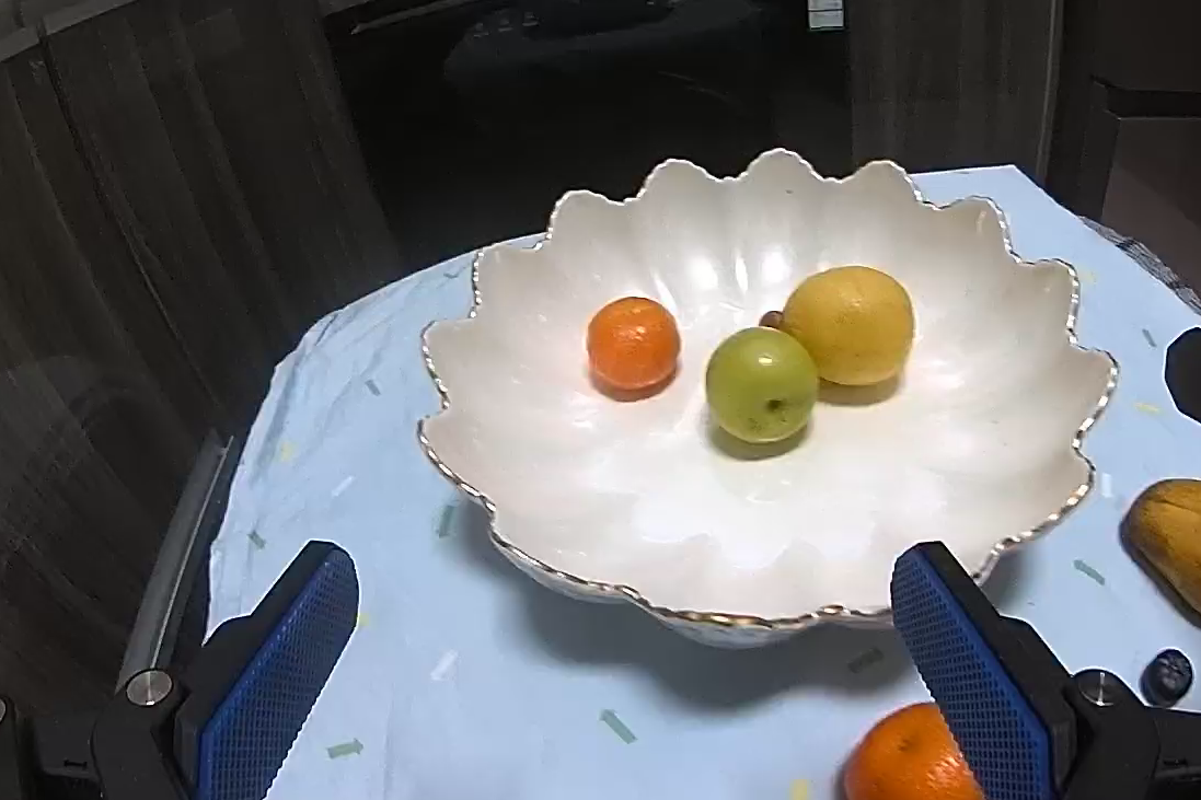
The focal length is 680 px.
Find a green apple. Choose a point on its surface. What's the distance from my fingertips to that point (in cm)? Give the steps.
Where the fingertips would meet: at (623, 533), depth: about 13.1 cm
Green apple: at (762, 382), depth: about 26.8 cm
Ahead = object depth - fingertip depth = 26.8 - 13.1 = 13.7 cm
Right of the fingertips: about 5.6 cm
Down from the fingertips: about -2.5 cm
Total distance = sqrt(ahead^2 + right^2 + down^2) = sqrt(13.7^2 + 5.6^2 + (-2.5)^2) = 15.0 cm
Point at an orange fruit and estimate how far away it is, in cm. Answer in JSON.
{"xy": [908, 778], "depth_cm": 14.7}
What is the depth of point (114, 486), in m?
0.315
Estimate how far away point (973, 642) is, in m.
0.077
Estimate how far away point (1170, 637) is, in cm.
17.9
